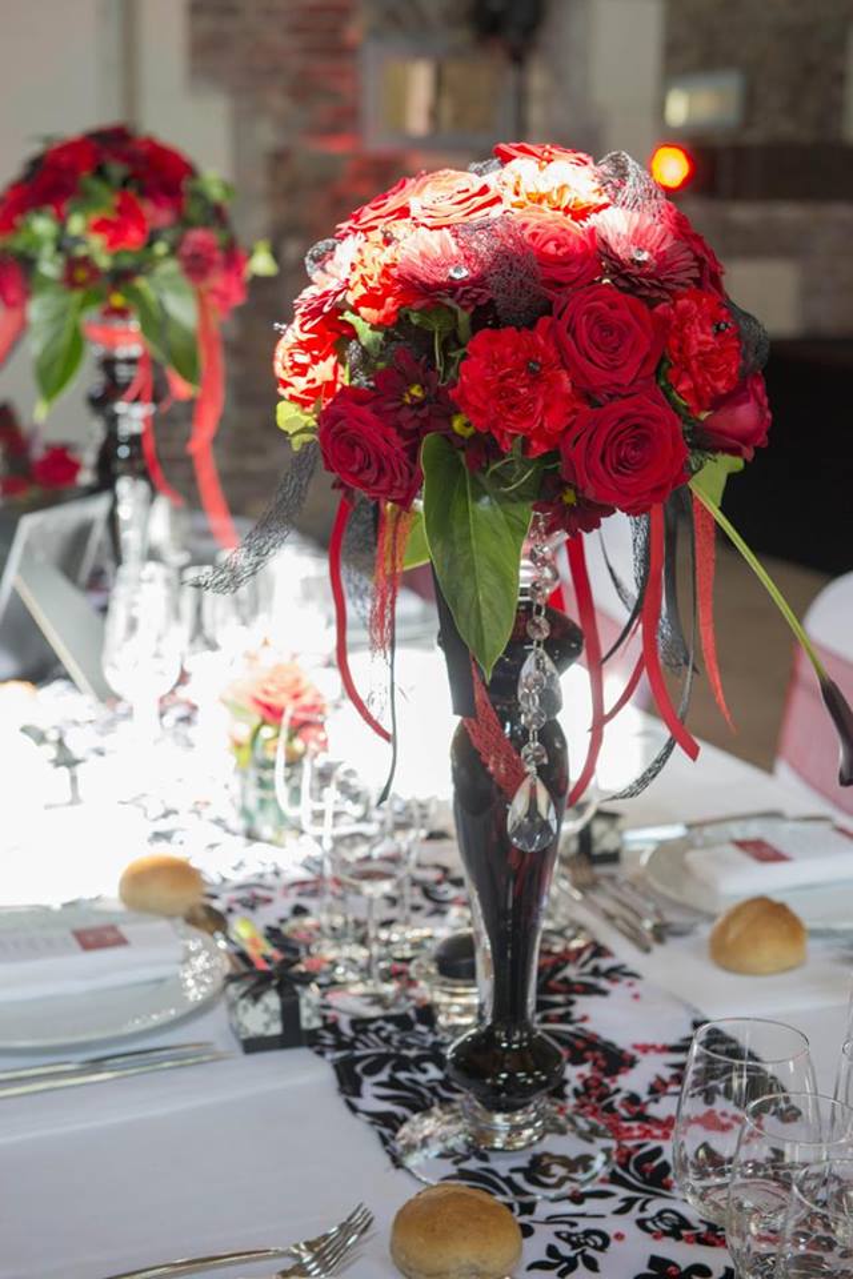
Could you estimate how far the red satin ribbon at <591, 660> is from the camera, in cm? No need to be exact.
175 cm
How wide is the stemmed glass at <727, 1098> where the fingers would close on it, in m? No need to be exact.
0.08 m
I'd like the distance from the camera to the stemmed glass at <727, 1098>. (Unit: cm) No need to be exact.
158 cm
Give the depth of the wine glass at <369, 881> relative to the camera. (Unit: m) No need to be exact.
1.94 m
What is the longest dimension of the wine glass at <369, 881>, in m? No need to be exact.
0.15 m
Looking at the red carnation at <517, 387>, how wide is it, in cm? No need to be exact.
8 cm
